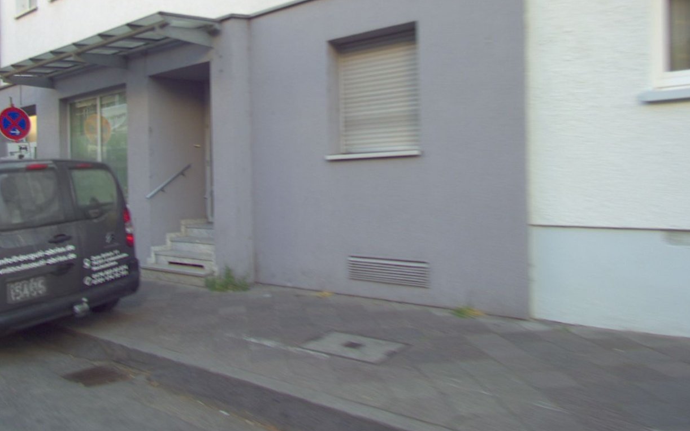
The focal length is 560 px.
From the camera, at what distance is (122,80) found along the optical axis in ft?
27.5

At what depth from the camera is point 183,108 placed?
27.7ft

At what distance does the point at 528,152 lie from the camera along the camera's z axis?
541 centimetres

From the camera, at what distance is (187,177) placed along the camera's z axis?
8.55 m

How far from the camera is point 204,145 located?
28.6 ft

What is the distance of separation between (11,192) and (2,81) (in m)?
8.67

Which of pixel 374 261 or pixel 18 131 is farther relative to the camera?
pixel 18 131

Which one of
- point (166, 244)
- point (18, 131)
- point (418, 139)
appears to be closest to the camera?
point (418, 139)

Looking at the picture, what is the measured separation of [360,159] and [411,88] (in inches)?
38.8

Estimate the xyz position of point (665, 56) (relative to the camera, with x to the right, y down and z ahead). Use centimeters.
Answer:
(262, -128, 499)

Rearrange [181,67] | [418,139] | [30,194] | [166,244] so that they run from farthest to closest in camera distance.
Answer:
1. [166,244]
2. [181,67]
3. [418,139]
4. [30,194]

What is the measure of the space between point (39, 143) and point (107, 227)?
5.80 meters

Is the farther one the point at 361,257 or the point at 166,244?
the point at 166,244

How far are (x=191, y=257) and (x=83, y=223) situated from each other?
2.94m

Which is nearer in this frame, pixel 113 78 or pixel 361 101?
pixel 361 101

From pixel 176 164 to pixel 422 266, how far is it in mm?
4308

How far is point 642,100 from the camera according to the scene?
4996mm

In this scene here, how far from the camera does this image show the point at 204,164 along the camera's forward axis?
28.6 ft

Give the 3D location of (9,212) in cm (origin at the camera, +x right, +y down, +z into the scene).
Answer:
(-293, -2, 460)

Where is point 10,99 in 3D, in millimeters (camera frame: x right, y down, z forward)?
(-6777, -2275, 10583)

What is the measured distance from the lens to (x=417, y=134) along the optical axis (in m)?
6.30

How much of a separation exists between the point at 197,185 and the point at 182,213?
1.68 feet

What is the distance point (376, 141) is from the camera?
6.59m
